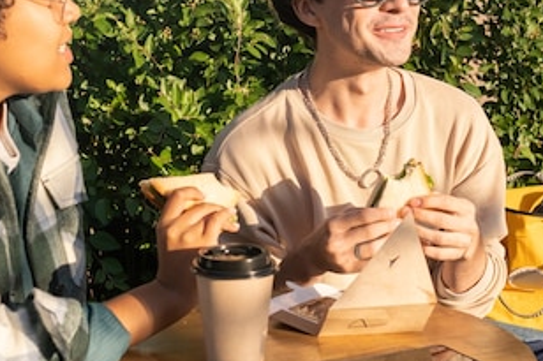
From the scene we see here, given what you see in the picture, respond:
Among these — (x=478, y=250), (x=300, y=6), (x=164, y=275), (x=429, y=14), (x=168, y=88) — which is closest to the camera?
(x=164, y=275)

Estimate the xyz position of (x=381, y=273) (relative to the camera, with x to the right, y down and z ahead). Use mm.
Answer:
(166, 141, 1683)

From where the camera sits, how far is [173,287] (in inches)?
67.5

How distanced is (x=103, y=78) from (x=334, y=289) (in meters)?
1.63

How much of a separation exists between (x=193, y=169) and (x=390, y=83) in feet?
3.38

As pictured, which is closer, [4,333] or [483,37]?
[4,333]

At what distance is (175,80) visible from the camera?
3.21m

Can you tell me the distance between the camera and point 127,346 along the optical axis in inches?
64.1

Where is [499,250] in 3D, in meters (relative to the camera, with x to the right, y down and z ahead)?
(0.45, 0.14, 2.22)

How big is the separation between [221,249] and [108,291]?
1937 millimetres

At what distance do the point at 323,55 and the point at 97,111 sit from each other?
1151 mm

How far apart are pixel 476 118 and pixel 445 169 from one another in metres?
0.13

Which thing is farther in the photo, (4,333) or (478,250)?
(478,250)

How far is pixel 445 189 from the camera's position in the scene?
91.4 inches

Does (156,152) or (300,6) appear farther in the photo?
(156,152)

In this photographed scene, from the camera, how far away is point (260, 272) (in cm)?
156

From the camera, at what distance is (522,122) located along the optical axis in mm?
4380

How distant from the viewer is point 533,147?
477 cm

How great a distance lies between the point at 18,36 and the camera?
1683 millimetres

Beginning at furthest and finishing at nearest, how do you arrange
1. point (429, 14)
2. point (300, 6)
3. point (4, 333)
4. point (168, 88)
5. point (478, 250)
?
point (429, 14), point (168, 88), point (300, 6), point (478, 250), point (4, 333)

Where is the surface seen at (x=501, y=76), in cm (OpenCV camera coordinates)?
(91, -41, 439)

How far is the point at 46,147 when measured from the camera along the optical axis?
6.23 ft

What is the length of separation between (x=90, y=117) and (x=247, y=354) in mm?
1858
